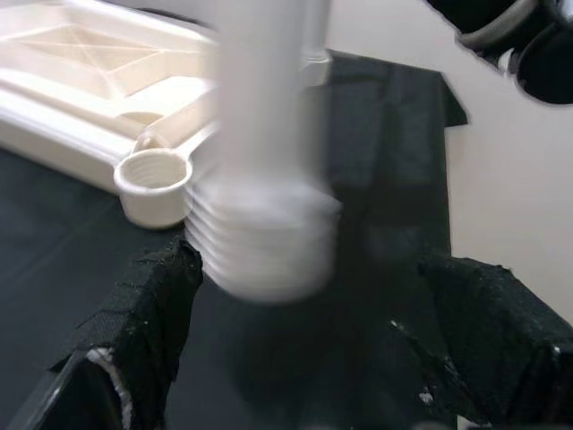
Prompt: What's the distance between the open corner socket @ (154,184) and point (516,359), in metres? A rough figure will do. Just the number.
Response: 0.26

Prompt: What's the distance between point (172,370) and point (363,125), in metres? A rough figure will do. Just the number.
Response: 0.42

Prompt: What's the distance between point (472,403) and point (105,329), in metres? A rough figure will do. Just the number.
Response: 0.08

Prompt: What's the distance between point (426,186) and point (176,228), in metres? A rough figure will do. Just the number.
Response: 0.25

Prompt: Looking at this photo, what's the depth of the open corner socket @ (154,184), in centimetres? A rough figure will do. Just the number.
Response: 28

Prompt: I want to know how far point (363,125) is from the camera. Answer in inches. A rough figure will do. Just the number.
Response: 18

